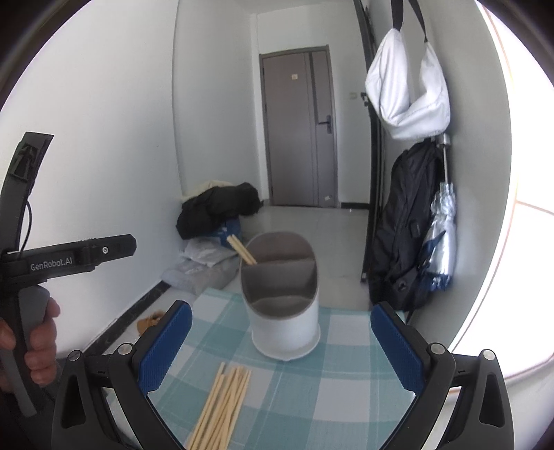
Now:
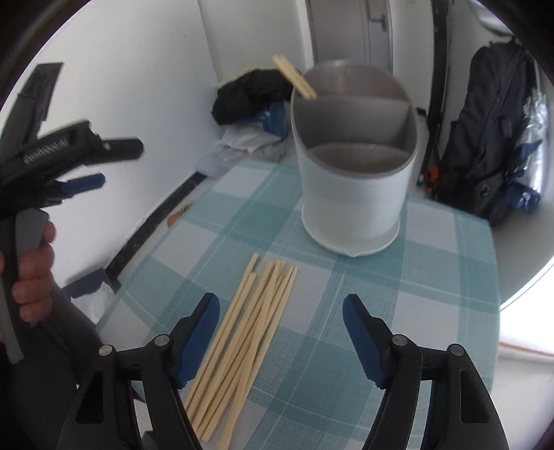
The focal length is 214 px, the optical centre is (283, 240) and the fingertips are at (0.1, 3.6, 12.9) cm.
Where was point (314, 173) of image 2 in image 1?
[255, 317]
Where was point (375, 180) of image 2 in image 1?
[289, 319]
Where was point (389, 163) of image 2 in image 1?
[299, 306]
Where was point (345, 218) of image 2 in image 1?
[277, 340]
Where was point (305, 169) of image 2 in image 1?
[250, 313]
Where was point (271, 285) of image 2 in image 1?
[235, 381]
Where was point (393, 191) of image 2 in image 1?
[304, 322]
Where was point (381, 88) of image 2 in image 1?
[298, 249]
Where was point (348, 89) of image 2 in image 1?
[276, 252]
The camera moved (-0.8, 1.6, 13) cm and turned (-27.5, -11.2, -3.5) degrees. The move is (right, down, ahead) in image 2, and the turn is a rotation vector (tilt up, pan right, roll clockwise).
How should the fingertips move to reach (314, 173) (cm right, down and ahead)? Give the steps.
Same point in image 1: (255, 317)
Lens distortion: too large to triangulate
Depth by eye ≈ 15.9 cm
Right of the camera ≈ 2.4 cm
Down from the camera ≈ -5.2 cm
From the fingertips = (right, down, depth) − fingertips = (2.4, -5.2, 15.9) − (0.1, 3.6, 12.9) = (2.3, -8.8, 3.0) cm
If I closed now, would that point be between the fingertips? no
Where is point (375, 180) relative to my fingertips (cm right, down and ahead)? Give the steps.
Same point in image 1: (289, 319)
Lens distortion: too large to triangulate
Depth by eye ≈ 13.8 cm
Right of the camera ≈ 6.5 cm
Down from the camera ≈ -4.3 cm
From the fingertips = (right, down, depth) − fingertips = (6.5, -4.3, 13.8) − (0.1, 3.6, 12.9) = (6.4, -7.9, 0.9) cm
If I closed now, would that point be between the fingertips? no
